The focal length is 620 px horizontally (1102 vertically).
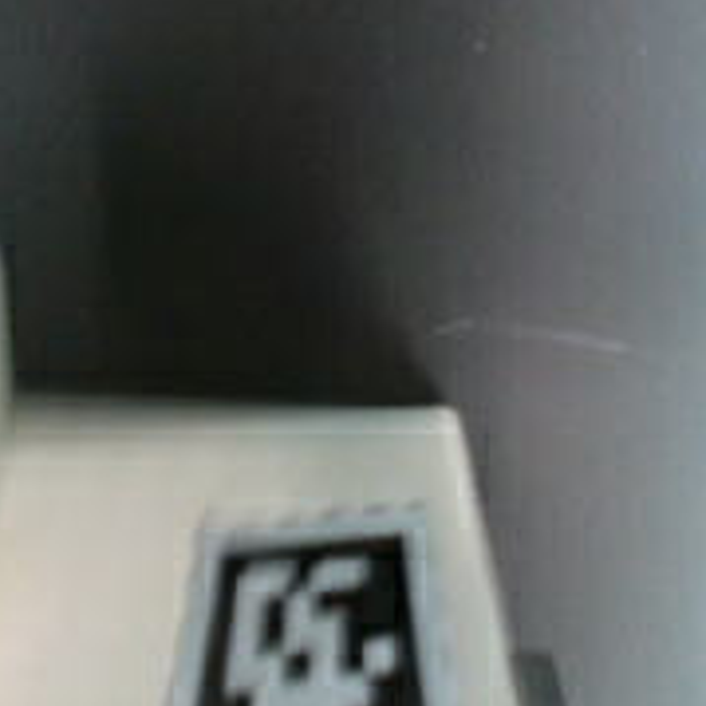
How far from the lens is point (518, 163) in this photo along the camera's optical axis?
7.7cm

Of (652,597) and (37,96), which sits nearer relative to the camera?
(37,96)

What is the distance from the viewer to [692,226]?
0.261ft

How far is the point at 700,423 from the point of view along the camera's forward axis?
86 millimetres

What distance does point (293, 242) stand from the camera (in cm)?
7.8

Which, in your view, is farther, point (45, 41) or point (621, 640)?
point (621, 640)

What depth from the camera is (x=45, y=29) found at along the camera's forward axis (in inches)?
2.80

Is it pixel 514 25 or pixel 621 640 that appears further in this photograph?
pixel 621 640

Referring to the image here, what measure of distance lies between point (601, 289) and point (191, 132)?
2.08 inches

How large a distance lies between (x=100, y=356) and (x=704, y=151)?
3.04 inches

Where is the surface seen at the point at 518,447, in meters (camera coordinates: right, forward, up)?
(0.023, 0.086, -0.007)

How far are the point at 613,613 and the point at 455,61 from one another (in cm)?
5.3

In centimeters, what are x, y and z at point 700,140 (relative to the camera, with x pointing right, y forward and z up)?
(4.3, 7.7, 1.5)

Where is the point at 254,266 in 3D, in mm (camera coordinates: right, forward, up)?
(-12, 78, 6)

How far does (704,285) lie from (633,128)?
1.7cm

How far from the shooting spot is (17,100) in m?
0.073

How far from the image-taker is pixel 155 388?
81 millimetres

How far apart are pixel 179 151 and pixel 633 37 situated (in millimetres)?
55

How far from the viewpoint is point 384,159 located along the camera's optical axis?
76mm

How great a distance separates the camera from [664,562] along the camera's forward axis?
0.299ft

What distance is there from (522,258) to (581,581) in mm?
31
